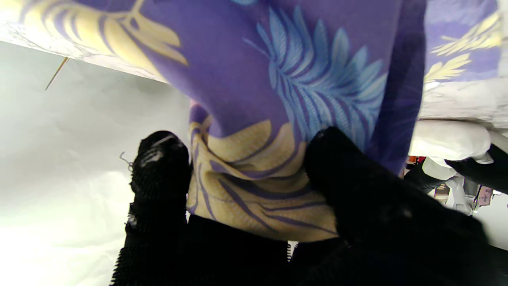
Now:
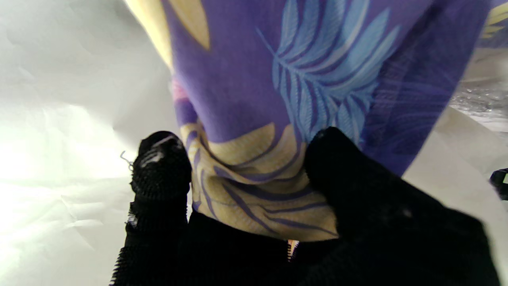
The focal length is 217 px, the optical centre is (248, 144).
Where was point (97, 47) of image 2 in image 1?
[126, 119]
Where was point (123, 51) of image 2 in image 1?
[147, 117]
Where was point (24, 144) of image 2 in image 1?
[75, 211]
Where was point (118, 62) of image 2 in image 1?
[143, 127]
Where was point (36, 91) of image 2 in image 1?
[82, 165]
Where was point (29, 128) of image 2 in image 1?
[78, 197]
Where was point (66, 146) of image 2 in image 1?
[108, 207]
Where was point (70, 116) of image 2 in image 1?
[109, 181]
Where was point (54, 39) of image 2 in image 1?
[93, 121]
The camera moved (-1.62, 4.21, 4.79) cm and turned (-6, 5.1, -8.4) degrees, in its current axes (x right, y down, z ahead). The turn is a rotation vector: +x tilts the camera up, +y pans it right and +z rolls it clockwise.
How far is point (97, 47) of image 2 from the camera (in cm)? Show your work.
Match in image 1: (126, 119)
Lens distortion: small
Without the rotation = (126, 119) rotated by (6, -5.1, 8.4) degrees = (103, 73)
Shift in y = 73 - 47 = 26 px
Pixels from centre = 73 - 144 = -71 px
Depth = (focal length * move down - pixels from centre * move ahead) / shift = (217 * 4.21 - (-71) * 4.79) / 26 = (913.57 - (-340.09)) / 26 = 1253.66 / 26 = 48.2 cm
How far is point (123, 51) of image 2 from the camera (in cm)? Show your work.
Match in image 1: (147, 117)
Lens distortion: small
Without the rotation = (147, 117) rotated by (6, -5.1, 8.4) degrees = (127, 75)
Shift in y = 75 - 51 = 24 px
Pixels from centre = 75 - 144 = -69 px
Depth = (focal length * move down - pixels from centre * move ahead) / shift = (217 * 4.21 - (-69) * 4.79) / 24 = (913.57 - (-330.51)) / 24 = 1244.08 / 24 = 51.8 cm
